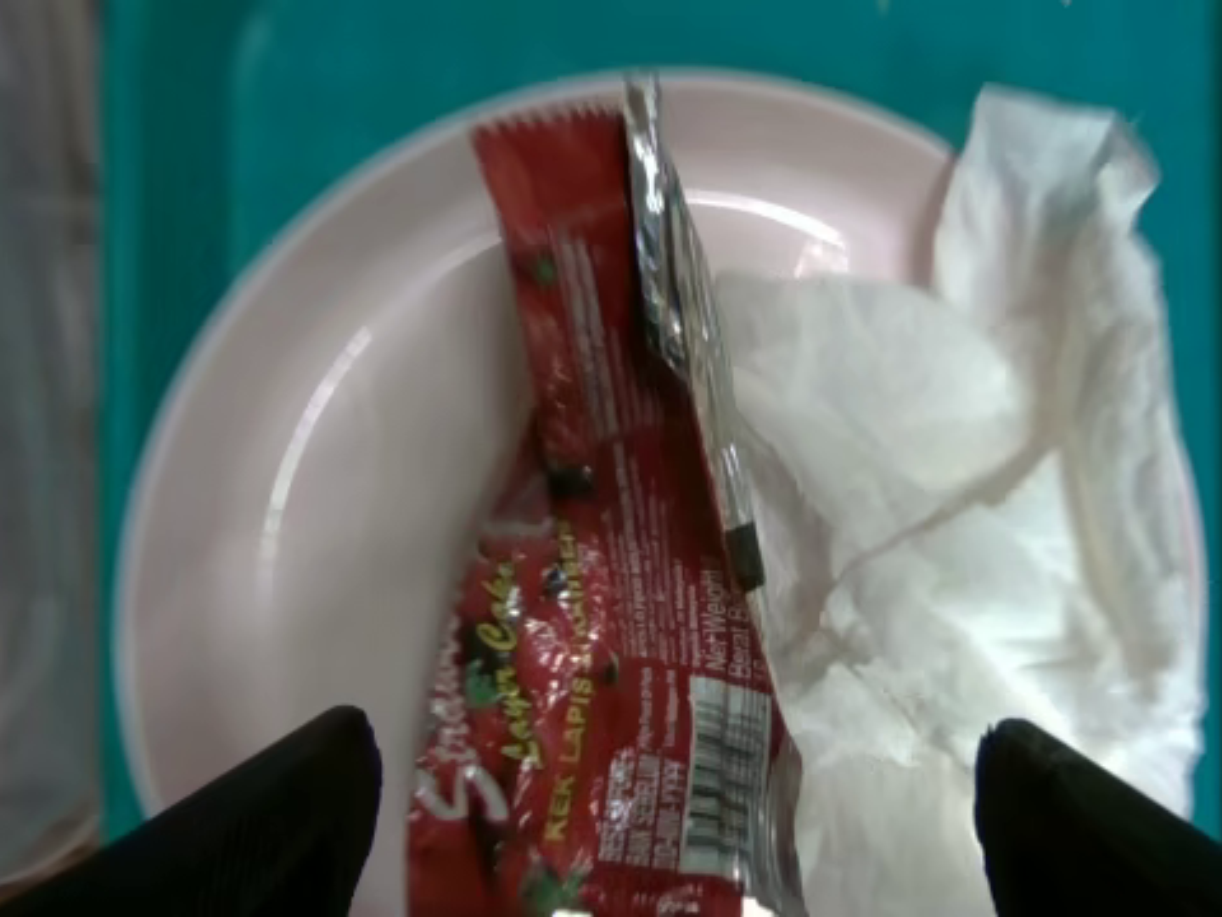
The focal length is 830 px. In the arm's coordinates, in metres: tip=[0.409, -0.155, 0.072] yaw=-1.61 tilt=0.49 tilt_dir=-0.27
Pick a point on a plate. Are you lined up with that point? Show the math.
Plate: pixel (337, 431)
Going straight down, the gripper lands at: (642, 664)
Gap right in the image ~ -0.054 m
Gap up in the image ~ 0.039 m
Image right, in the arm's axes = (cos(yaw), sin(yaw)) = (cos(-1.61), sin(-1.61)) = (-0.039, -0.999)
Image up, in the arm's axes = (-sin(yaw), cos(yaw)) = (0.999, -0.039)
Move = gap right * image right + gap up * image up = -0.054 * (-0.039, -0.999) + 0.039 * (0.999, -0.039) = (0.041, 0.052) m
Goal = tip + move = (0.409, -0.155) + (0.041, 0.052) = (0.450, -0.103) m
Length of the move = sqrt(0.041**2 + 0.052**2) = 0.066 m
Lined up (within 0.02 m)? 0.066 >= 0.02, so no
